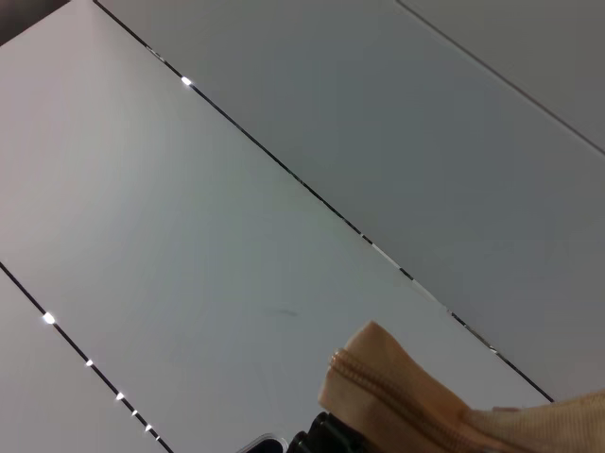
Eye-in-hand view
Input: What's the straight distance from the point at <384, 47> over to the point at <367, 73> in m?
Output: Just about 0.046 m.
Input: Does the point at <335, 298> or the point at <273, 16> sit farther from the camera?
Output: The point at <335, 298>, by depth.
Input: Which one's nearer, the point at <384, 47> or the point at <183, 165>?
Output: The point at <384, 47>, it seems.
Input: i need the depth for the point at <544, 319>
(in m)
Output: 0.704 m or so.
